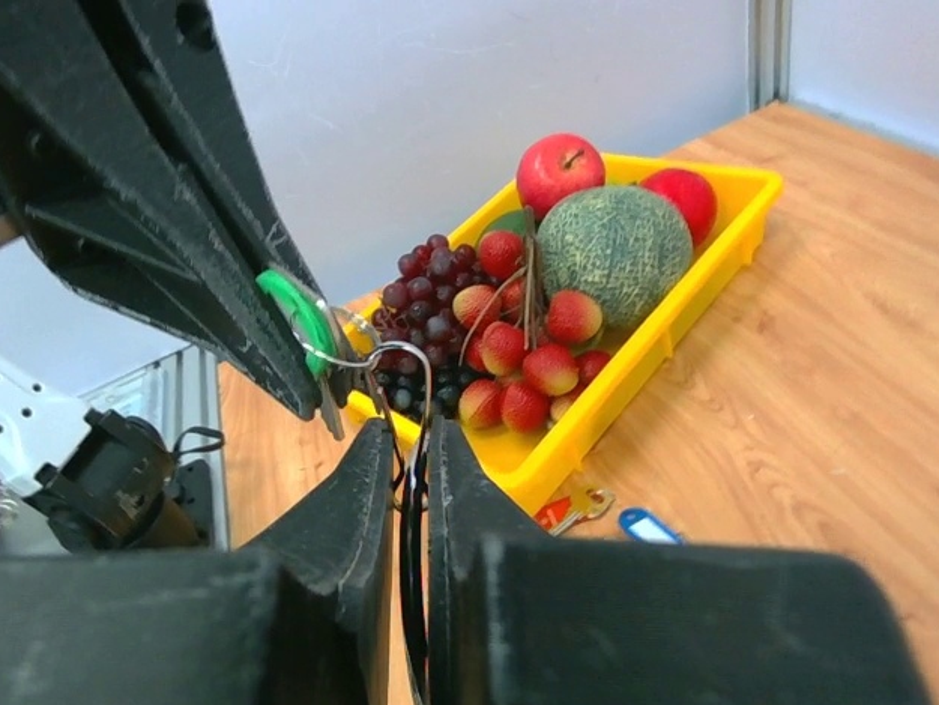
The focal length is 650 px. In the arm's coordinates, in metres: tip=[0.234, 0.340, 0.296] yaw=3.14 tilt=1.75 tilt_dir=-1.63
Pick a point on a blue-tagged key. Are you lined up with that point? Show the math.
Blue-tagged key: pixel (636, 522)
Going straight down, the gripper lands at: (385, 435)
Gap right in the picture ≈ 0.062 m
Gap up in the picture ≈ 0.150 m (measured in the arm's xy plane; from this camera angle, the point appears below the landing spot)
Picture right, in the arm's axes = (cos(yaw), sin(yaw)) = (cos(3.14), sin(3.14)) = (-1.000, 0.002)
Picture up, in the arm's axes = (-sin(yaw), cos(yaw)) = (-0.002, -1.000)
Move = gap right × picture right + gap up × picture up = 0.062 × (-1.000, 0.002) + 0.150 × (-0.002, -1.000) = (-0.062, -0.150) m
Target = tip + move = (0.234, 0.340) + (-0.062, -0.150) = (0.172, 0.190) m
Distance to move = √((-0.062)² + (-0.150)²) = 0.162 m
Lined up (within 0.02 m)? 0.162 ≥ 0.02, so no
